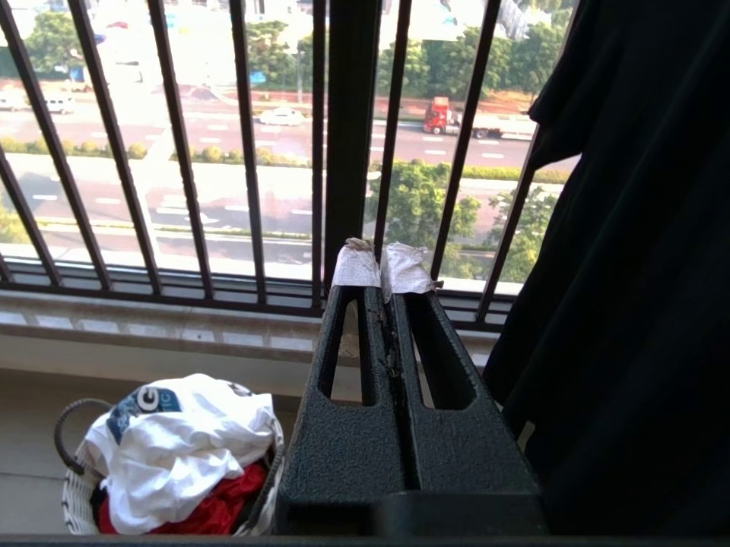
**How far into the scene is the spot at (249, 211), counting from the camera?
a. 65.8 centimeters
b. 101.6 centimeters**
b

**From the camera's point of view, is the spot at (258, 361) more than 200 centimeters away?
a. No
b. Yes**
a

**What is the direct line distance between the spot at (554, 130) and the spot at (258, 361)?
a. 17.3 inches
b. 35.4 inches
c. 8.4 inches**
b

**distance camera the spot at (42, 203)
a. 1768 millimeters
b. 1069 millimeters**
b

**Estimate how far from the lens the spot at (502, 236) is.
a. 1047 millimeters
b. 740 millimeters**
a

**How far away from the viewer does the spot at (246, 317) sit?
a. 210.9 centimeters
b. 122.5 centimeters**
b

